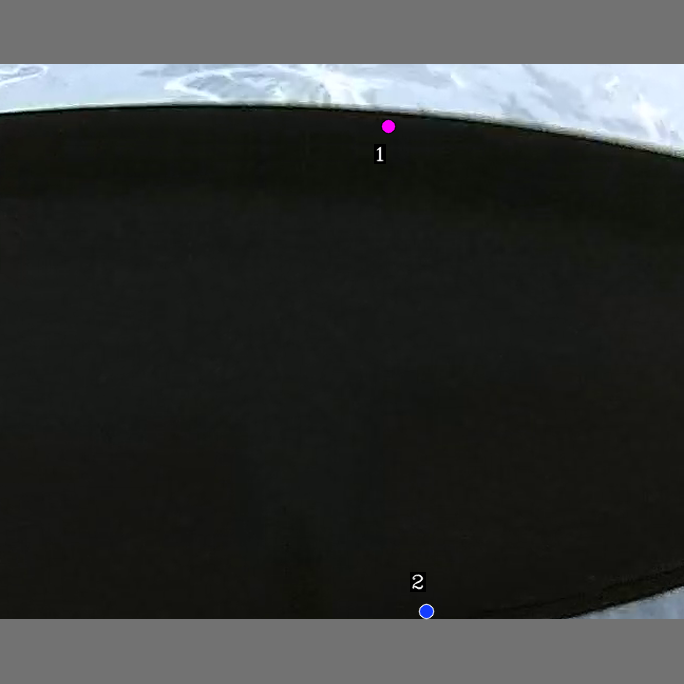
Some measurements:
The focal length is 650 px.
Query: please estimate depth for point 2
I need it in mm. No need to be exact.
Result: 128 mm
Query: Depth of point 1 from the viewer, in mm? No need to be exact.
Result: 231 mm
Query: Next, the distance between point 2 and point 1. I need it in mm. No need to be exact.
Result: 169 mm
